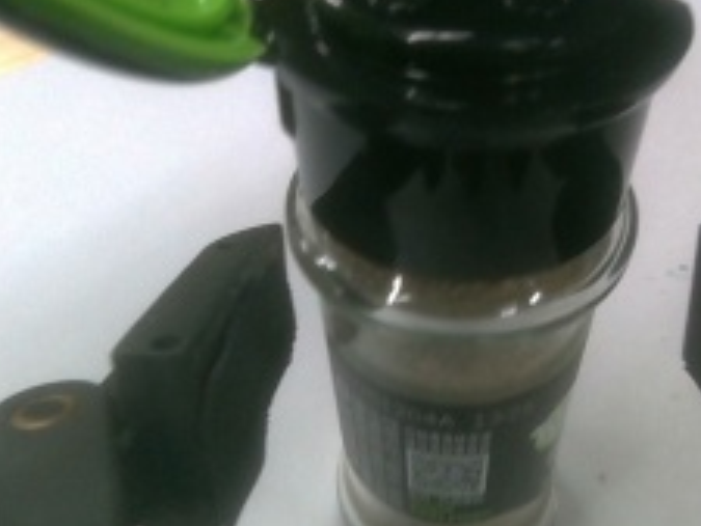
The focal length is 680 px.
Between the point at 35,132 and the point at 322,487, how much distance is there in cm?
17.0

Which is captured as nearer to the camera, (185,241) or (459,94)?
(459,94)

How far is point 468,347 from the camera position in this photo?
0.210ft

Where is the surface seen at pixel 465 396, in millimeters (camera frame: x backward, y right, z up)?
(-70, 12, -14)

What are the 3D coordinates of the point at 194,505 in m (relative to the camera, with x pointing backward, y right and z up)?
(-0.064, -0.014, -0.022)

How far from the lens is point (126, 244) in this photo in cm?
19.8

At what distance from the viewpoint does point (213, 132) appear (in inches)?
9.31

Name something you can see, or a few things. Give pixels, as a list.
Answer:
- black shaker cap (472,29)
- glass spice jar (465,371)

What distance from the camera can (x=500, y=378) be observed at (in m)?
0.07

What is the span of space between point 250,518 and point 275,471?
0.034 ft

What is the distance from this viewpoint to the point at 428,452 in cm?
8.1

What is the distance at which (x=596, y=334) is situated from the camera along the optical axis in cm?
16.2

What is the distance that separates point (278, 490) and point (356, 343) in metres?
0.08

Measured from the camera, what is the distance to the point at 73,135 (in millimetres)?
240

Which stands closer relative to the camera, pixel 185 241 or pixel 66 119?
pixel 185 241

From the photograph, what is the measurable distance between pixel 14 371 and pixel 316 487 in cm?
7.9

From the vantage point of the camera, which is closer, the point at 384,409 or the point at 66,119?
the point at 384,409

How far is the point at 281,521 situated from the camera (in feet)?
0.45
